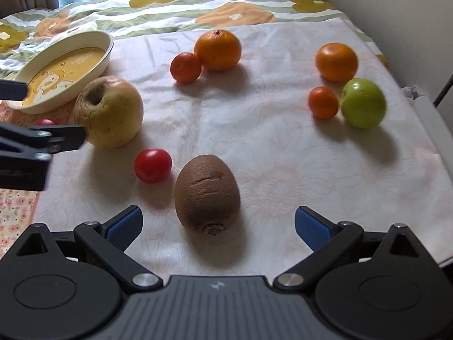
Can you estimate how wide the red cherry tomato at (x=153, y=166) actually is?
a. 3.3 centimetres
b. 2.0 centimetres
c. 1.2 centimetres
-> a
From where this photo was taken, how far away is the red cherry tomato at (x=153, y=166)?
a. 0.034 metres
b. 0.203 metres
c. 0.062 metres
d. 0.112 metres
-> b
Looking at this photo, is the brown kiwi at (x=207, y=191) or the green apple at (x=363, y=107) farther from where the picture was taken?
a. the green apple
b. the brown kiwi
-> a
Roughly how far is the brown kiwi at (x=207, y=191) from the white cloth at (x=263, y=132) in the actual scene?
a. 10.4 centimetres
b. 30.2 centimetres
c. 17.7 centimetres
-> a
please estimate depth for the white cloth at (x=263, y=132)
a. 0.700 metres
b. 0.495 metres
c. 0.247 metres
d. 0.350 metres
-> c
